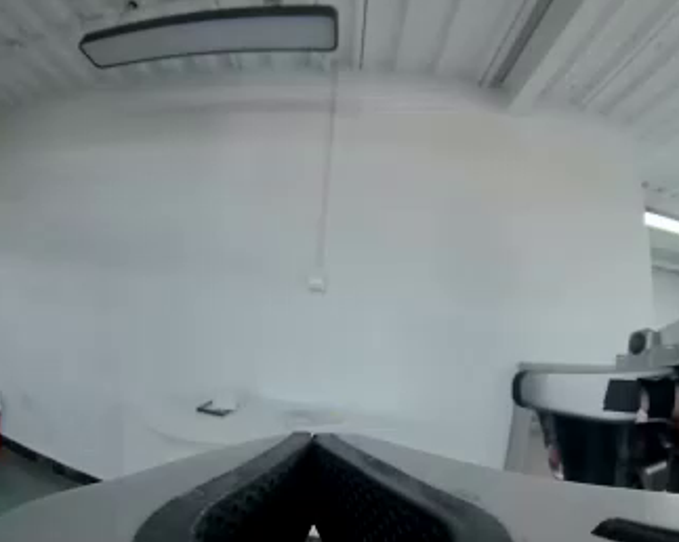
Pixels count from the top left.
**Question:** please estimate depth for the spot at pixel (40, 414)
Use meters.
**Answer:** 1.282 meters.

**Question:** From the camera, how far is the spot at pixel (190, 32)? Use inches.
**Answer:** 39.9 inches.

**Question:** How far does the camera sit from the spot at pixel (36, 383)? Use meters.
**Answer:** 1.310 meters.

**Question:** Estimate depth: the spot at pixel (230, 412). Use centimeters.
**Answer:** 109.3 centimeters.

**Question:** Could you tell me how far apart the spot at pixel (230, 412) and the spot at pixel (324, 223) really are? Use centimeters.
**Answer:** 93.5 centimeters.

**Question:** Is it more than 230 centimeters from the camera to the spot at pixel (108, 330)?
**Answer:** No.

